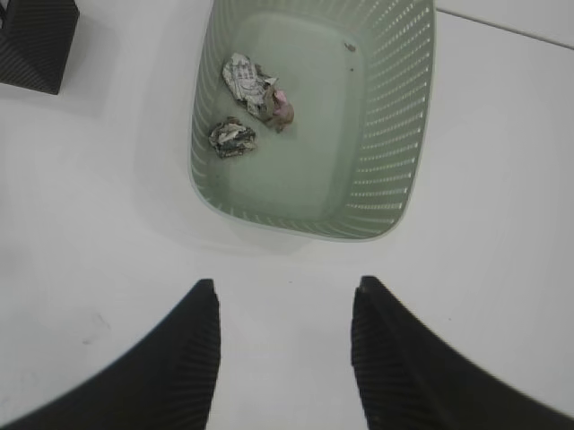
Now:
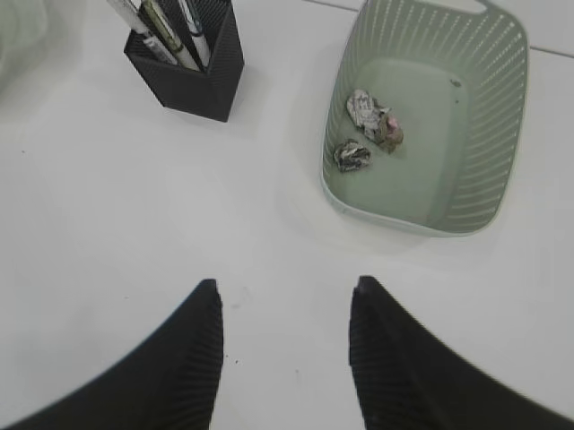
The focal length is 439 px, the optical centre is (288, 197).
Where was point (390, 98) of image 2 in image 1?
[275, 63]
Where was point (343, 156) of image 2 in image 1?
[221, 141]
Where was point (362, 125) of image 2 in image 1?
[244, 99]
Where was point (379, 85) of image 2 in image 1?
[262, 47]
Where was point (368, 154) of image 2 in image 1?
[252, 135]
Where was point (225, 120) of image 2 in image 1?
[55, 91]
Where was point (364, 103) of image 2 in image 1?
[245, 71]
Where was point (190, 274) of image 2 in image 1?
[18, 307]
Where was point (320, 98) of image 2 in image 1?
[188, 61]
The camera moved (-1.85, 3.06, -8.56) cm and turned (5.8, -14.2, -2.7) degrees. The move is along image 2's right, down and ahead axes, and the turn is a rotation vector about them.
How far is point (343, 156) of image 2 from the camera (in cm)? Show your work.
Same point in image 1: (221, 141)
Lens distortion: small
Without the rotation = (221, 141) rotated by (-5.8, 14.2, 2.7) degrees = (332, 186)
Disparity in y = 186 - 156 = 30 px
Pixels from centre = 186 - 197 = -11 px
Depth = (focal length · move down - pixels from centre · move ahead) / disparity = (439 · 3.06 - (-11) · (-8.56)) / 30 = (1343.34 - 94.16) / 30 = 1249.18 / 30 = 41.6 cm
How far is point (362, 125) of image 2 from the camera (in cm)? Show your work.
Same point in image 1: (244, 99)
Lens distortion: small
Without the rotation = (244, 99) rotated by (-5.8, 14.2, 2.7) degrees = (357, 145)
Disparity in y = 145 - 125 = 20 px
Pixels from centre = 145 - 197 = -52 px
Depth = (focal length · move down - pixels from centre · move ahead) / disparity = (439 · 3.06 - (-52) · (-8.56)) / 20 = (1343.34 - 445.12) / 20 = 898.22 / 20 = 44.9 cm
